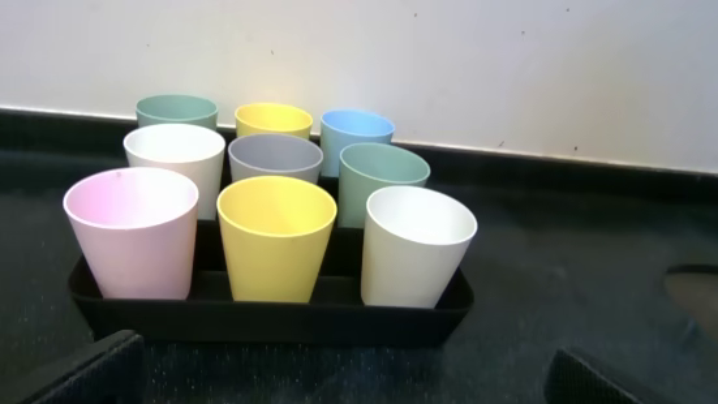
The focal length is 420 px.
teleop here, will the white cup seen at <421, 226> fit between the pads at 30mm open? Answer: no
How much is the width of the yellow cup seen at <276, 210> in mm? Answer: about 65mm
